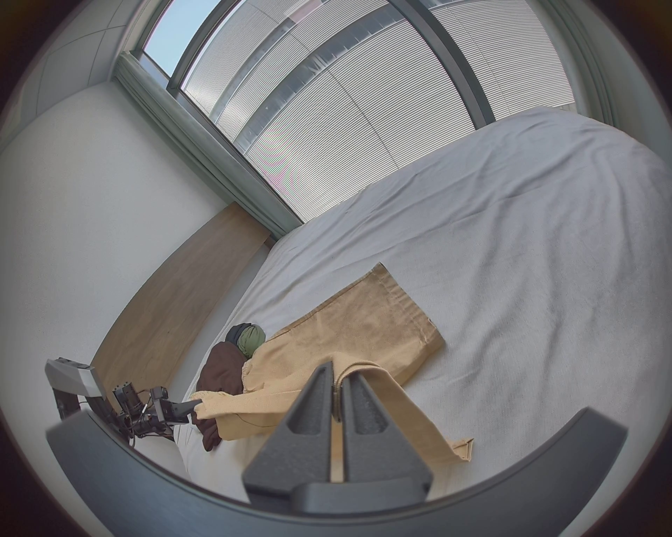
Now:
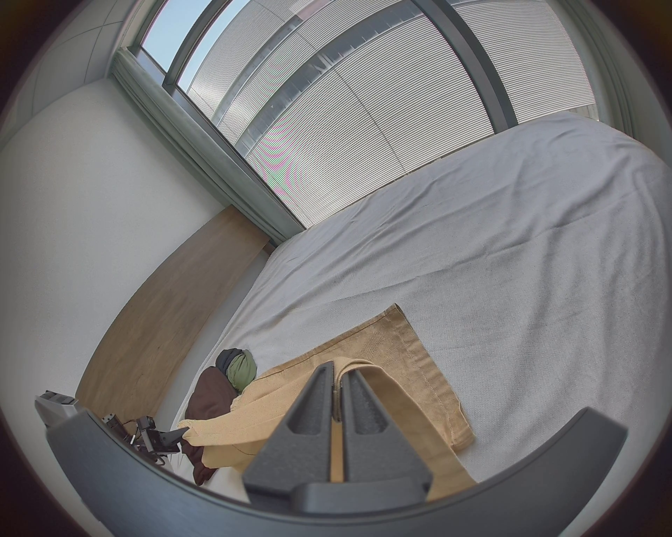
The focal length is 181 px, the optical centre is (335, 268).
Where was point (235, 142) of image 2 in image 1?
[238, 143]
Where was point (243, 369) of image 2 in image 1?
[253, 337]
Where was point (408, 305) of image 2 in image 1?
[390, 263]
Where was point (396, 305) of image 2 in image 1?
[380, 263]
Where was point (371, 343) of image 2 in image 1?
[362, 293]
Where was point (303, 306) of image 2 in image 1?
[305, 280]
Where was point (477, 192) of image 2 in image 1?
[449, 179]
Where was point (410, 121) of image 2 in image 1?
[397, 122]
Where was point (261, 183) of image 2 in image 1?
[262, 181]
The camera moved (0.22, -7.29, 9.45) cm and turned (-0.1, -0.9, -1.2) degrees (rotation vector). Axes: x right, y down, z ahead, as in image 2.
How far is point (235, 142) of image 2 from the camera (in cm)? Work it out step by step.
Match in image 1: (238, 143)
Lens distortion: too large to triangulate
Depth: about 96.4 cm
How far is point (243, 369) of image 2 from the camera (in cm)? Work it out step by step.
Match in image 1: (253, 337)
Lens distortion: too large to triangulate
Depth: about 43.1 cm
